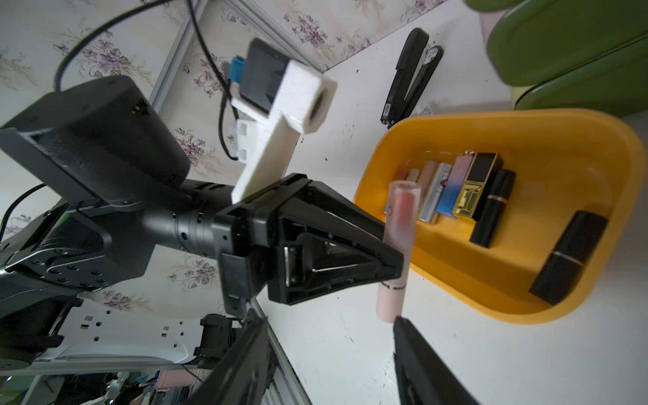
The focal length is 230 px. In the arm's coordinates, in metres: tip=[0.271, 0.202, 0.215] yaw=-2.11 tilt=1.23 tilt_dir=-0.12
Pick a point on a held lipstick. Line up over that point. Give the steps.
Held lipstick: at (401, 210)
Spot straight below the gripper: (498, 347)
Error right in the image: about 0.020 m (measured parallel to the ground, though from here the point appears left of the landing spot)
Error up in the image: about 0.062 m
Image right, in the arm's axes = (cos(yaw), sin(yaw)) = (cos(-2.11), sin(-2.11)) = (-0.513, -0.858)
Image up, in the arm's axes = (-sin(yaw), cos(yaw)) = (0.858, -0.513)
Move = error right * image right + error up * image up = 0.020 * (-0.513, -0.858) + 0.062 * (0.858, -0.513) = (0.043, -0.049) m
Goal = tip + move = (0.271, 0.202) + (0.043, -0.049) = (0.314, 0.153) m
Length of the move = sqrt(0.043^2 + (-0.049)^2) = 0.065 m
Lined up already (within 0.02 m)? 0.065 >= 0.02, so no
